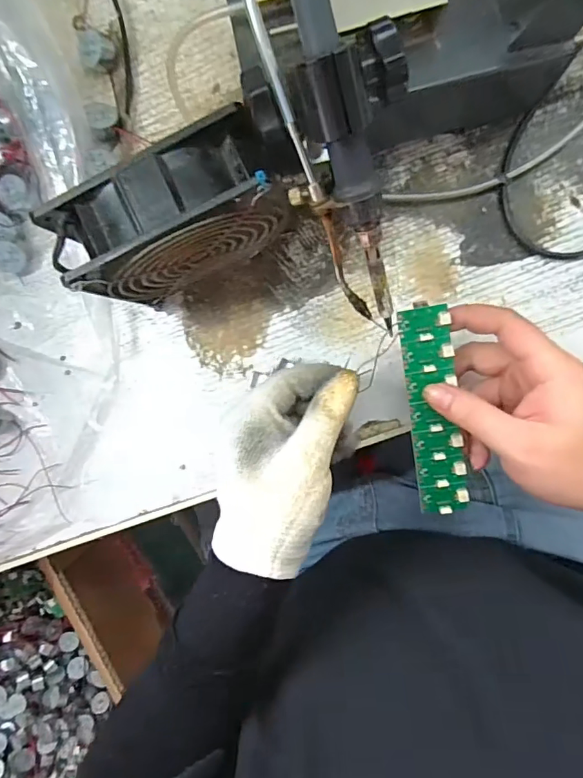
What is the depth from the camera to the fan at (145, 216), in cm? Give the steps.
Edges: (61, 280), (274, 170)
Physical size parallel to the image plane ≈ 14.6 cm
Size in the image = √((274 - 61)² + (280 - 170)²) = 240 px
Focal length ≈ 480 px
Depth = focal length · physical size / size in the image = 480 · 14.6 / 240 = 29.2 cm
